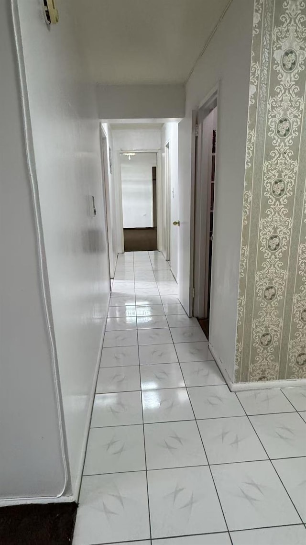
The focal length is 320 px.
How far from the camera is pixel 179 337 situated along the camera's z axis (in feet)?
9.50

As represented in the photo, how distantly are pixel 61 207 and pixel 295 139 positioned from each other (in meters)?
1.31

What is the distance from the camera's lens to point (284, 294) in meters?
2.01

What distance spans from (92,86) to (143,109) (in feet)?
2.05

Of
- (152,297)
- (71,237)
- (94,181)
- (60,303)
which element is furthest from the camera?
(152,297)

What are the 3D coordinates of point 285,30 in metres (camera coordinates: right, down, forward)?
(0.66, -1.21, 1.62)

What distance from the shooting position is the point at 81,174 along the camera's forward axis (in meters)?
2.00

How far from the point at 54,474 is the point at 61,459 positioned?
3.3 inches

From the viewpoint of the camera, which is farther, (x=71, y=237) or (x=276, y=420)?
(x=276, y=420)

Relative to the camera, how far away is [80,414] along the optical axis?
1659 millimetres

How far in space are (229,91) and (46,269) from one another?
1587mm

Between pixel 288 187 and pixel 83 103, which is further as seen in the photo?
pixel 83 103

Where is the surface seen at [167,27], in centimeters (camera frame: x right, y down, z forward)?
(9, -156, 207)

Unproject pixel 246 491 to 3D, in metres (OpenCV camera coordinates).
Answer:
(0.42, 0.98, 1.45)

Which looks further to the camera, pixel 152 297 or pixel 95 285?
pixel 152 297

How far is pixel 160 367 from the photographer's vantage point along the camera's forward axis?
2.43 metres

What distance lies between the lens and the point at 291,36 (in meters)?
1.63

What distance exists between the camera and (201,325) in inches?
124

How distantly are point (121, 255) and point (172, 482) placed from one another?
527 centimetres

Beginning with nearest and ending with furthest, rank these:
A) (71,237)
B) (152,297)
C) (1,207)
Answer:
(1,207), (71,237), (152,297)

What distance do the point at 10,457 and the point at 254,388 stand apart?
1.50 metres

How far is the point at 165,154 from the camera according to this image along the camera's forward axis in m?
5.57

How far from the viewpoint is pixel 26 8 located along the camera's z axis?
39.3 inches
